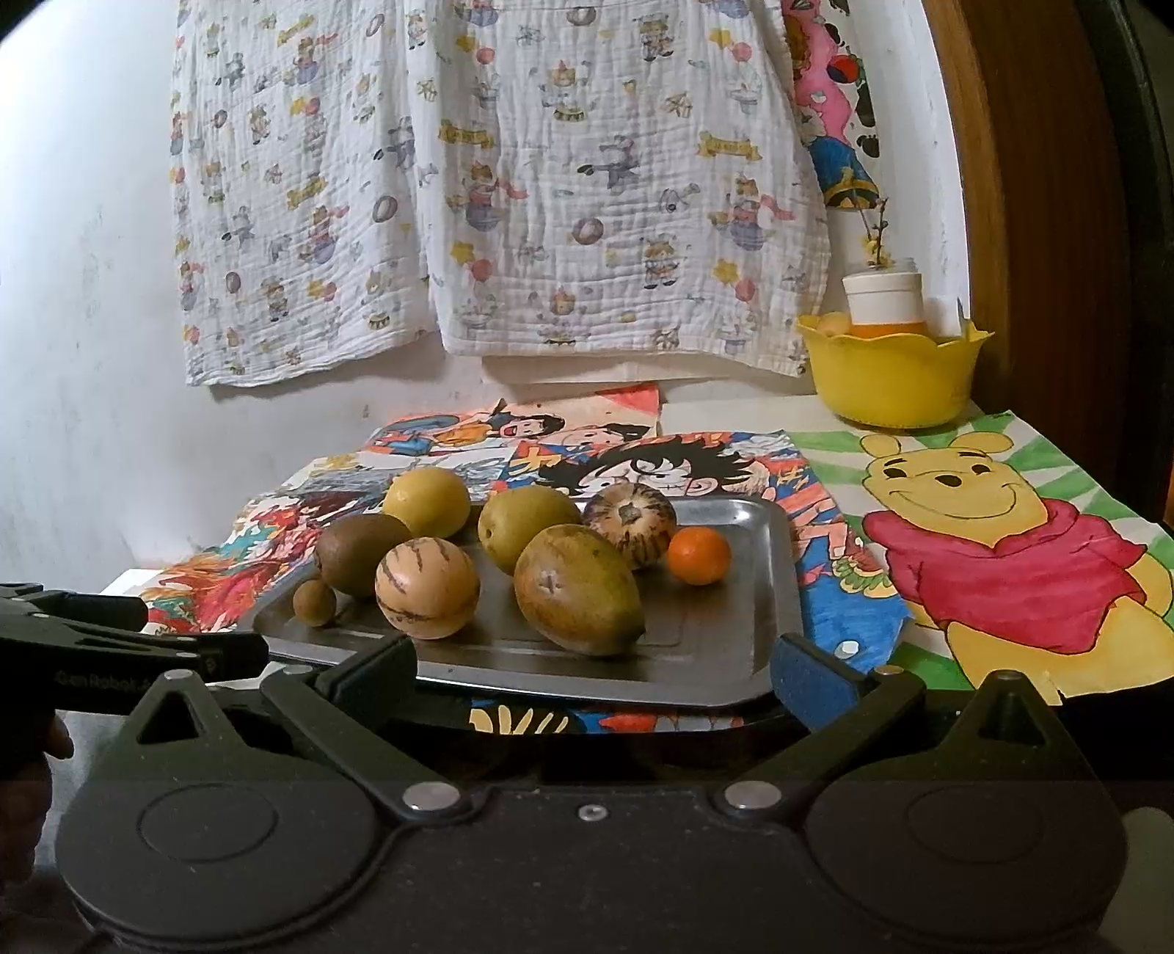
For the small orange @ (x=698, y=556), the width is 3 centimeters.
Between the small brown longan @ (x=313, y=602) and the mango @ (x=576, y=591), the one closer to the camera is the mango.
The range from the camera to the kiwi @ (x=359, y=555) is 30 centimeters.
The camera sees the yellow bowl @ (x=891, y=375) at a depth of 43 centimeters.
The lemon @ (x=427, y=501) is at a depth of 36 centimeters.
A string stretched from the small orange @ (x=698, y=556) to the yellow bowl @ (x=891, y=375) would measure 30 centimeters.
